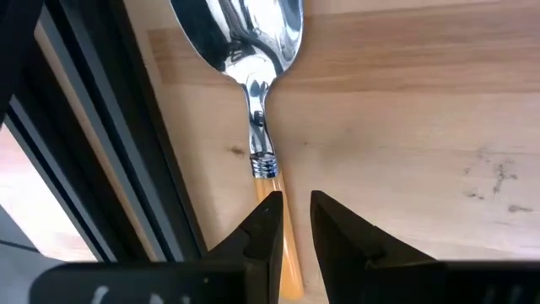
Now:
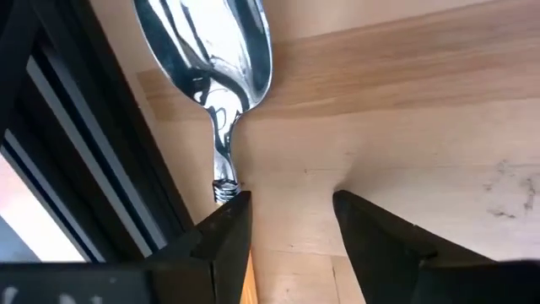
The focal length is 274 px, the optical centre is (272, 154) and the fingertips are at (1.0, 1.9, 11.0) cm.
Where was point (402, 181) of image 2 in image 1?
[394, 160]
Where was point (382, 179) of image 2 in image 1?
[376, 157]
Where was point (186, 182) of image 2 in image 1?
[183, 147]
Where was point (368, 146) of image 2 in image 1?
[367, 125]
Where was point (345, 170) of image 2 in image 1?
[343, 145]
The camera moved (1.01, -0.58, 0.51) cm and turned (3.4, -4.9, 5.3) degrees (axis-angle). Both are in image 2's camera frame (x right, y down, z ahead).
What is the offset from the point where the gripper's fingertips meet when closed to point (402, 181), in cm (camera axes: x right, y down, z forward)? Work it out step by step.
Match in image 1: (394, 160)
Lens distortion: small
Corrected for the turn = (394, 160) rotated by (-3.4, 4.9, -5.3) degrees = (424, 164)
Shift in x = 424 - 402 = 22 px
Pixels from centre = 424 - 272 = 152 px
Depth = (focal length · move right - pixels from centre · move ahead) / shift = (274 · 1.01 - 152 · 0.51) / 22 = (276.74 - 77.52) / 22 = 199.22 / 22 = 9.1 cm
Right of the camera = (x - centre x) · depth / focal length = (402 - 272) · 9.1 / 274 = 4.3 cm
Down from the camera = (y - centre y) · depth / focal length = (181 - 154) · 9.1 / 274 = 0.9 cm
Offset = (right, down, depth) - fingertips = (4.3, 0.9, 9.1) - (1.0, 1.9, 11.0) = (3.3, -1.0, -1.9) cm
Between the fingers? maybe
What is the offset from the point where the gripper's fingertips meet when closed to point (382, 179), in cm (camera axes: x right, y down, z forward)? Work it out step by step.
Match in image 1: (376, 157)
Lens distortion: small
Corrected for the turn = (376, 157) rotated by (-3.4, 4.9, -5.3) degrees = (405, 163)
Shift in x = 405 - 382 = 23 px
Pixels from centre = 405 - 272 = 133 px
Depth = (focal length · move right - pixels from centre · move ahead) / shift = (274 · 1.01 - 133 · 0.51) / 23 = (276.74 - 67.83) / 23 = 208.91 / 23 = 9.1 cm
Right of the camera = (x - centre x) · depth / focal length = (382 - 272) · 9.1 / 274 = 3.7 cm
Down from the camera = (y - centre y) · depth / focal length = (179 - 154) · 9.1 / 274 = 0.8 cm
Offset = (right, down, depth) - fingertips = (3.7, 0.8, 9.1) - (1.0, 1.9, 11.0) = (2.7, -1.1, -1.9) cm
Between the fingers? maybe
